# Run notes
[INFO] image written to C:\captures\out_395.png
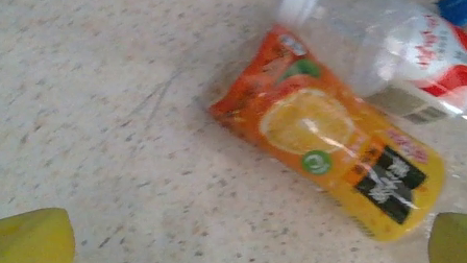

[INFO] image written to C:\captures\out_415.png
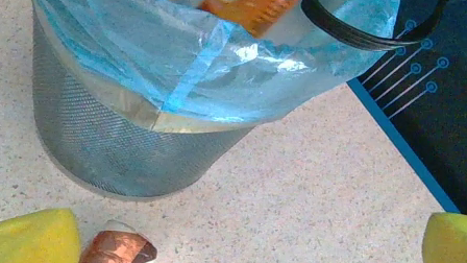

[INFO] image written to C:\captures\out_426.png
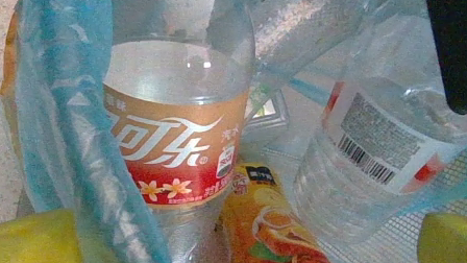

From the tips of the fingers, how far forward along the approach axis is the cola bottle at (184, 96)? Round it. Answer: 6cm or so.
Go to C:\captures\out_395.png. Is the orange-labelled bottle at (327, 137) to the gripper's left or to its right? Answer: The answer is right.
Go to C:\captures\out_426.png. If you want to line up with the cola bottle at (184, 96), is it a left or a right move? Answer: Left, I think.
